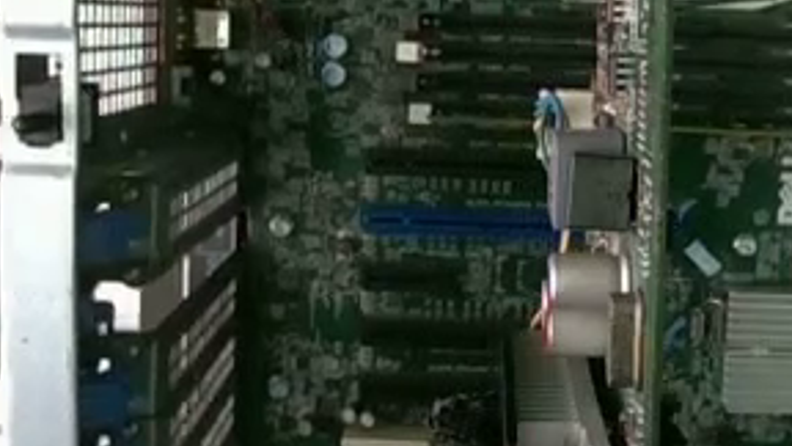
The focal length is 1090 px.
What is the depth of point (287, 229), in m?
0.383
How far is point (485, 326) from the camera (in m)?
0.387
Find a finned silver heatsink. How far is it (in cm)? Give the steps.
Pixel: (782, 334)
Edges: (782, 413), (786, 289)
Size in pixels = √((786 - 782)² + (413 - 289)²) = 124 px
True size ≈ 4.5 cm
Distance from the camera = focal length · true size / size in pixels = 1090 · 4.5 / 124 = 39.6 cm
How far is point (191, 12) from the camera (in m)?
0.358
